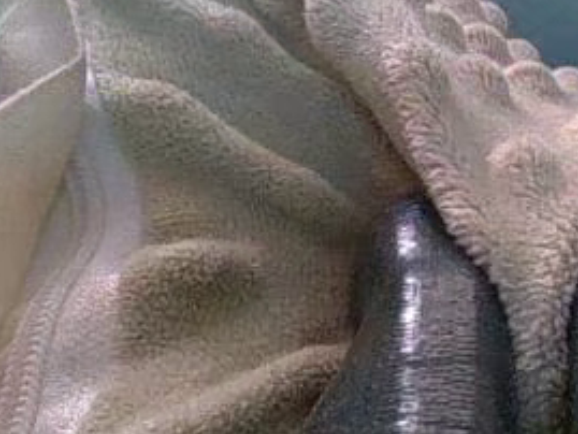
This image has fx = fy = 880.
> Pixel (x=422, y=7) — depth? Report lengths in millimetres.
133 millimetres
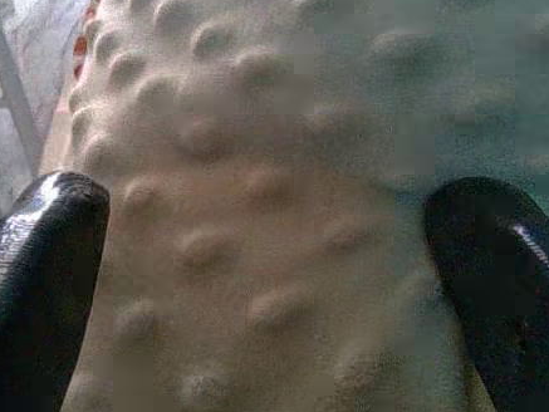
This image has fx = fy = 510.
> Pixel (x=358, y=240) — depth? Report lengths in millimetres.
101 millimetres
